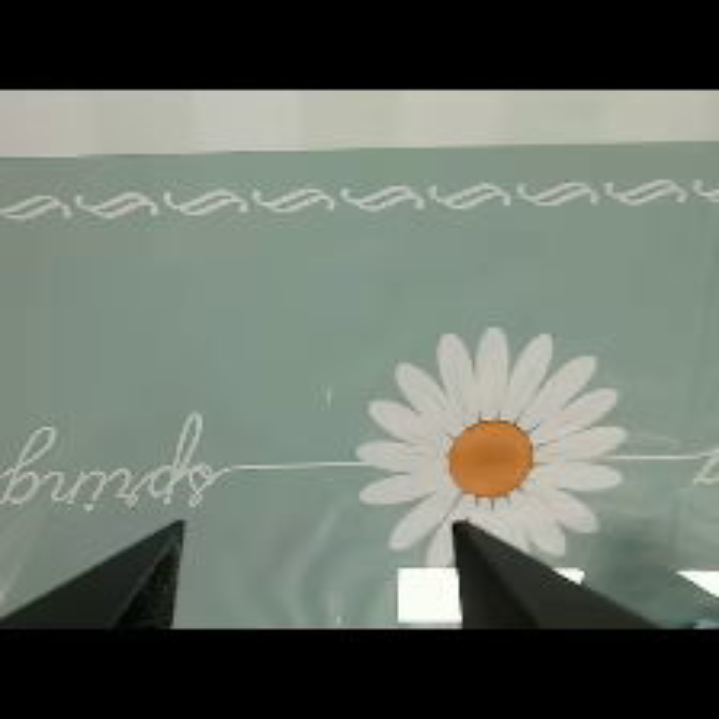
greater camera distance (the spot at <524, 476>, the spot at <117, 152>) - the spot at <524, 476>
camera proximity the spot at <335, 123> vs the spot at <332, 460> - the spot at <335, 123>
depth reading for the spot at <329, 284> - 31 centimetres
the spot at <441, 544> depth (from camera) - 35 centimetres
